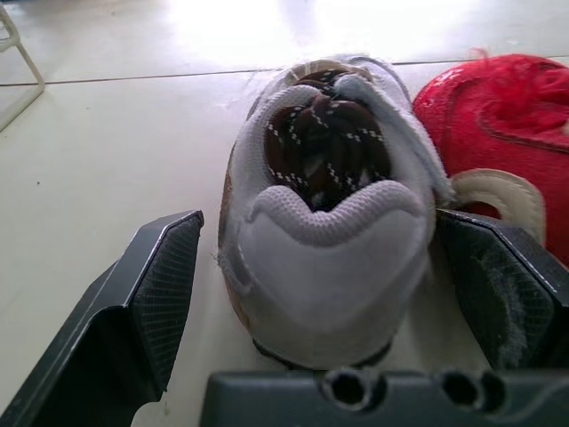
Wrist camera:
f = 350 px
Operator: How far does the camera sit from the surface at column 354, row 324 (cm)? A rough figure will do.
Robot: I'd estimate 7cm.
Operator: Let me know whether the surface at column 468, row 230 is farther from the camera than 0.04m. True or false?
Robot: true
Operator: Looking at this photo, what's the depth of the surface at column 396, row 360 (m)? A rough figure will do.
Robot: The camera is 0.09m from the surface at column 396, row 360.
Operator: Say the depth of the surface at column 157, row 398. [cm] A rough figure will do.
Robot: Its depth is about 7cm.
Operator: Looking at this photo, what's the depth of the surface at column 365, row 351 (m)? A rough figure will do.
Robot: Close to 0.08m.
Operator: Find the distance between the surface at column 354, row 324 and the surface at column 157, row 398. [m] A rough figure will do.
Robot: 0.04m
